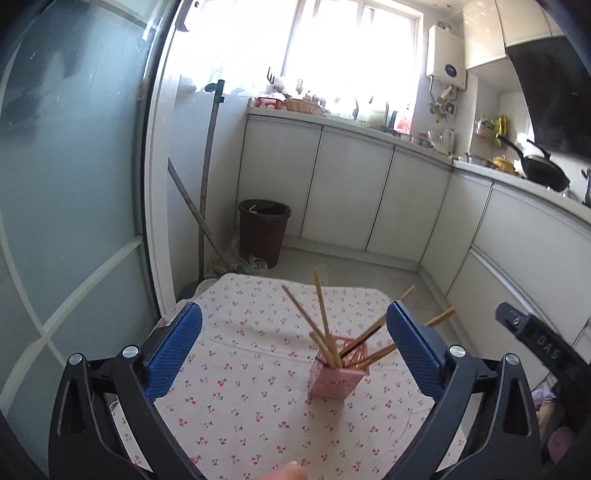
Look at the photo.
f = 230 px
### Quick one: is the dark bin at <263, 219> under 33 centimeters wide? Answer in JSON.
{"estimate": true}

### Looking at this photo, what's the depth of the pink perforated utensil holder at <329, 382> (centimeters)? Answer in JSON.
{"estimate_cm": 30.5}

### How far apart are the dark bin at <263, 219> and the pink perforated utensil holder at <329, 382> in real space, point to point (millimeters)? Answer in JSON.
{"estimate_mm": 787}

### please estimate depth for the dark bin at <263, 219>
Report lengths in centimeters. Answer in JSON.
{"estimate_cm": 99.8}

